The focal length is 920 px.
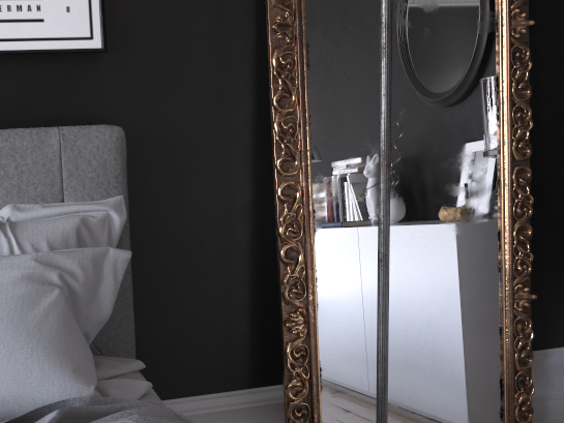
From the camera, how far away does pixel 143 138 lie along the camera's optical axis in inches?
119

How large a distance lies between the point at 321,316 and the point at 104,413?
114cm

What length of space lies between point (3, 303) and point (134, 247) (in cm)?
85

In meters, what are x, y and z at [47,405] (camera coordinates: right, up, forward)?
(-0.57, -0.47, 2.17)

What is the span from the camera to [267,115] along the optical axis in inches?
125

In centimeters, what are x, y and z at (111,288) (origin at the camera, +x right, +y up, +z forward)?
(-48, -21, 253)

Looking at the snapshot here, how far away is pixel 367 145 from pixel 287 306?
618 millimetres

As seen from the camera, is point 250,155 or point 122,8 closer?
point 122,8

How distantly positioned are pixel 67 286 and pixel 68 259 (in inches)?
3.0

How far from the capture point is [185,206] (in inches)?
122

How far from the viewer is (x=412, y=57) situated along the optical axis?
3239 millimetres

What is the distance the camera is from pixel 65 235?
8.72 feet

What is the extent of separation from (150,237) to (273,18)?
83 centimetres

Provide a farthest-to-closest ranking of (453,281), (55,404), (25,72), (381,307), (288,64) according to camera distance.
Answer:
(453,281) → (288,64) → (25,72) → (381,307) → (55,404)

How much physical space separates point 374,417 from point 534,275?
0.90m

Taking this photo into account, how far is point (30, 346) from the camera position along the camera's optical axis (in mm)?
2202

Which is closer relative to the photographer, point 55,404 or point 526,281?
point 55,404

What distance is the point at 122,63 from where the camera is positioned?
2.96m

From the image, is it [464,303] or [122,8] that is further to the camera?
[464,303]

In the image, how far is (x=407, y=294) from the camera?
3279 millimetres

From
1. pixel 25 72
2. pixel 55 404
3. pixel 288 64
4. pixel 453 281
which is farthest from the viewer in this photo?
pixel 453 281

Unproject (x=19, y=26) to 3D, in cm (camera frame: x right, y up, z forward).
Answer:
(-80, 56, 278)

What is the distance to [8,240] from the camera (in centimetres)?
255
